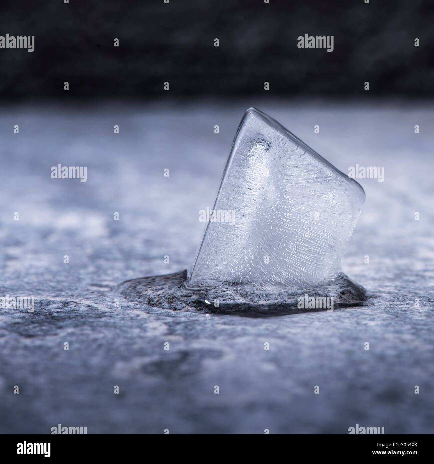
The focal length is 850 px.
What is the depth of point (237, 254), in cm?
15.1
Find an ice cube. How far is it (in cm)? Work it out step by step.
Position in the image: (276, 214)
Opposite edges: (246, 285), (304, 144)
Apparent size = √((304 − 246)² + (285 − 144)²) = 152 px
Physical size ≈ 2.7 cm
Distance from the camera = focal length × physical size ÷ apparent size = 850 × 2.7 ÷ 152 = 15.1 cm
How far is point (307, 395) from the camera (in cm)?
12.0
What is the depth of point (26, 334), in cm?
13.9
